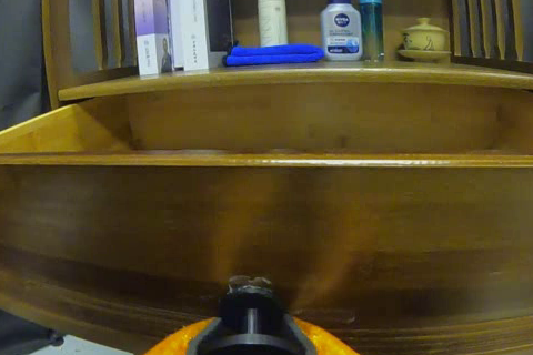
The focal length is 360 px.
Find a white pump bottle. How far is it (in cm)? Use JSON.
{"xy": [270, 4], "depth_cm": 49.4}
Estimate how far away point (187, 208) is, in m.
0.133
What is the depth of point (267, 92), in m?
0.402
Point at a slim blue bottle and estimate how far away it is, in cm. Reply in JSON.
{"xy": [371, 21], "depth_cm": 48.9}
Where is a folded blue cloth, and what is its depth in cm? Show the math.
Location: (273, 56)
Edge pixels: (226, 56), (323, 52)
Size in pixels = √((323 - 226)² + (56 - 52)²) = 97 px
True size ≈ 13.4 cm
Depth = focal length · true size / size in pixels = 360 · 13.4 / 97 = 49.7 cm
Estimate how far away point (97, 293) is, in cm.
16.1
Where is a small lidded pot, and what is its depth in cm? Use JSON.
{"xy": [423, 39], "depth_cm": 48.8}
